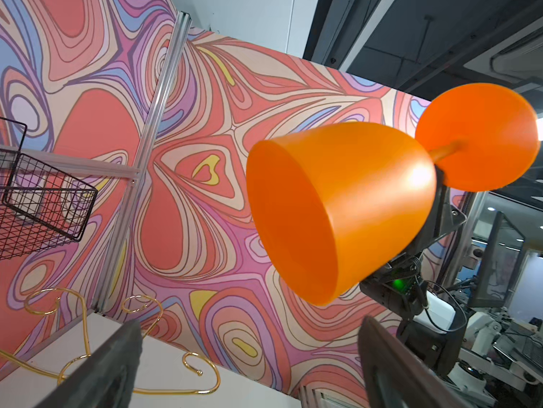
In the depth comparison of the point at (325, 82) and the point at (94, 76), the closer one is the point at (94, 76).
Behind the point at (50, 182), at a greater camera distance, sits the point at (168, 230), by 0.314 metres.
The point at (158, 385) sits 0.603 metres from the camera.
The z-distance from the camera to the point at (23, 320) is 0.510 metres.
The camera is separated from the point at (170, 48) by 0.740 metres.
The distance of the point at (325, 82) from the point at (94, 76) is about 0.629 metres.
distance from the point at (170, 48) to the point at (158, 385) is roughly 0.917 metres
